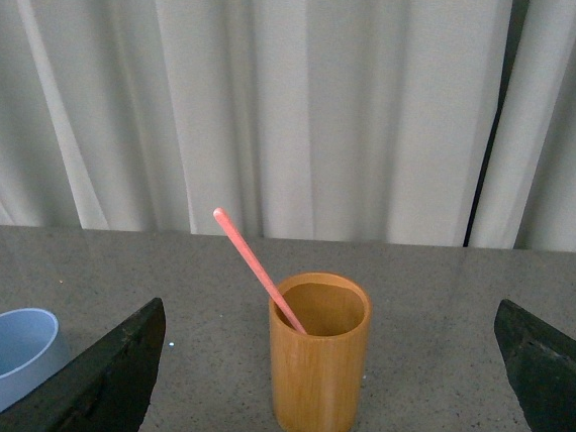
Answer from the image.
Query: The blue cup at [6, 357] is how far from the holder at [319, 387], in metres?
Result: ~0.286 m
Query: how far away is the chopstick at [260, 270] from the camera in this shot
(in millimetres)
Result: ~309 mm
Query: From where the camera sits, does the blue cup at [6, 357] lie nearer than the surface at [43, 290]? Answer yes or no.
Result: yes
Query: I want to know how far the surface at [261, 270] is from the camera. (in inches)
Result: ~12.2 in
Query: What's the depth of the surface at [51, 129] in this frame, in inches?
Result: ~24.9 in
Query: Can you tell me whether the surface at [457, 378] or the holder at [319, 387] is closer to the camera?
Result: the holder at [319, 387]
